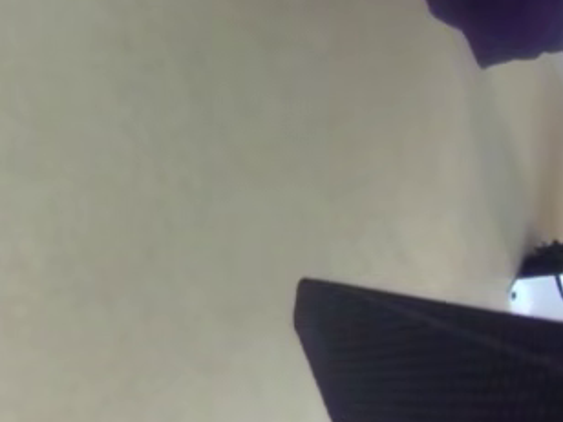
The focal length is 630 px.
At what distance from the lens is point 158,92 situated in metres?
0.355

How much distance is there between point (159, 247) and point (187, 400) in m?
0.090

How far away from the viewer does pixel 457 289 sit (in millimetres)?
544

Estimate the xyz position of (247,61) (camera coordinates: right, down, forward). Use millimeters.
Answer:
(-21, -97, 404)

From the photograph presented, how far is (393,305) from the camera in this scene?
3.54 inches

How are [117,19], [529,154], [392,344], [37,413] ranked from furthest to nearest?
[529,154] → [117,19] → [37,413] → [392,344]

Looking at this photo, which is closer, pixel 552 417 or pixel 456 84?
pixel 552 417

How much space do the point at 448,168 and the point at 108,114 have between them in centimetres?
33.0

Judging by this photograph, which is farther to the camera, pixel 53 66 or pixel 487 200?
pixel 487 200

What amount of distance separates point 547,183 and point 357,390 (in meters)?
0.683

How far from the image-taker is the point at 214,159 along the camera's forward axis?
0.377 m

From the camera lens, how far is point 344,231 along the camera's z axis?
448 millimetres

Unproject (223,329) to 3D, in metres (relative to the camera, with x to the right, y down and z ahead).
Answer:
(-0.032, 0.070, 0.369)

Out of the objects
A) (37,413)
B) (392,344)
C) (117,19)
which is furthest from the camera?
(117,19)

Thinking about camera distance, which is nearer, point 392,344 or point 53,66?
point 392,344

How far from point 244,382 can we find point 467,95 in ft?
1.202

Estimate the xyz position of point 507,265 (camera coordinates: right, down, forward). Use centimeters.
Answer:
(23.2, 5.9, 61.2)

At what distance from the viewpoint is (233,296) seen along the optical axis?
0.376m

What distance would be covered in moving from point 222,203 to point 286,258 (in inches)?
2.38

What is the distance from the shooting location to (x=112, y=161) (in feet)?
1.082

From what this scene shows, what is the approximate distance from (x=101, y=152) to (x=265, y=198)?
0.382 ft

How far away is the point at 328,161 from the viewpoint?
44.5cm

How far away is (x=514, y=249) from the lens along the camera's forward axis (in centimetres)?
62.5
